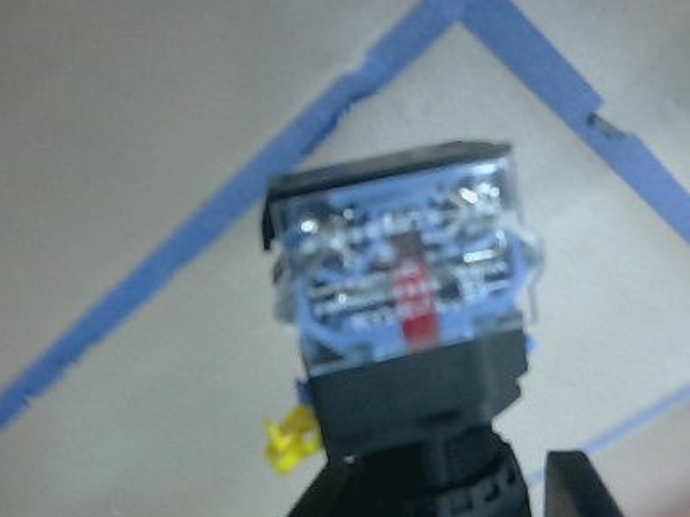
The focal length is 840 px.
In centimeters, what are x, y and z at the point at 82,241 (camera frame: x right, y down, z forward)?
(-5.7, -0.4, 18.6)

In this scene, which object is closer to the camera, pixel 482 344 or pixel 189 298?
pixel 482 344

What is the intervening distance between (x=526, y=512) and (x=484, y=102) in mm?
96

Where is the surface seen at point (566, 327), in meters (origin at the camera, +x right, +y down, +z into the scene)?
(0.073, 0.023, 0.270)

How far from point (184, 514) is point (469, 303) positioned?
0.219 m

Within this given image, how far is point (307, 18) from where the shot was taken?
15.8 centimetres

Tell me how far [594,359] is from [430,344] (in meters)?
0.202

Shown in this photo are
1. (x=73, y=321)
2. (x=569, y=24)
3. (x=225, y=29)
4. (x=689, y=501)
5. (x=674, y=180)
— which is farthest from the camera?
(x=689, y=501)

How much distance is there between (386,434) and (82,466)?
171 millimetres

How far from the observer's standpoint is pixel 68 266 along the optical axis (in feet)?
0.624

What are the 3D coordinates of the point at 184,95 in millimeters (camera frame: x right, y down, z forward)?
(-31, -31, 164)

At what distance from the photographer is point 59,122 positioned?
0.529 feet

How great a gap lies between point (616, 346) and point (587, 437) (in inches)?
2.80

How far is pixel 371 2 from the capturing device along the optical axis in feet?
0.522

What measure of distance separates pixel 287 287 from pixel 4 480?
178 mm

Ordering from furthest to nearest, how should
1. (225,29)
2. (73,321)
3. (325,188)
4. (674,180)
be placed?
(674,180), (73,321), (225,29), (325,188)

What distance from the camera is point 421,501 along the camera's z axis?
0.380ft

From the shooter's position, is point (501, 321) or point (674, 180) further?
point (674, 180)

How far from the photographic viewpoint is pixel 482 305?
0.362 feet

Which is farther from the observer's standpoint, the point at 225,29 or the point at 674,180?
the point at 674,180

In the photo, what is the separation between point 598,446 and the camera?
1.171ft

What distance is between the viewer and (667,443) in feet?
1.246

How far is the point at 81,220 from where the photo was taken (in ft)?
0.592
